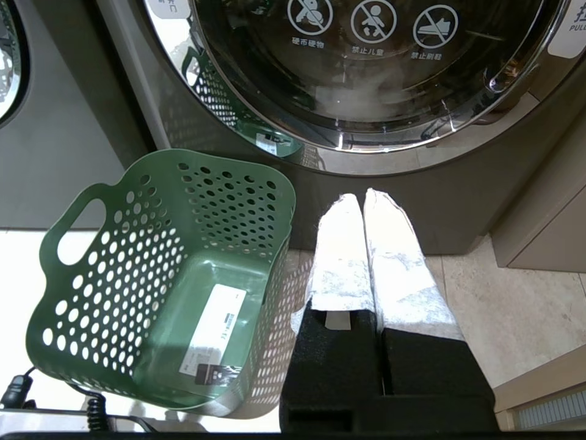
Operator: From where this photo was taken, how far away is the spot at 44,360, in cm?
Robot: 50.1
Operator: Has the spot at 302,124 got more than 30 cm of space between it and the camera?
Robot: yes
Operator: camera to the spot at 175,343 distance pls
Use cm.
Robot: 77.7
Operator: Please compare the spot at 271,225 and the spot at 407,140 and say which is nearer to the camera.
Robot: spot at 407,140
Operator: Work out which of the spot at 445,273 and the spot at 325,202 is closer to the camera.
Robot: spot at 325,202
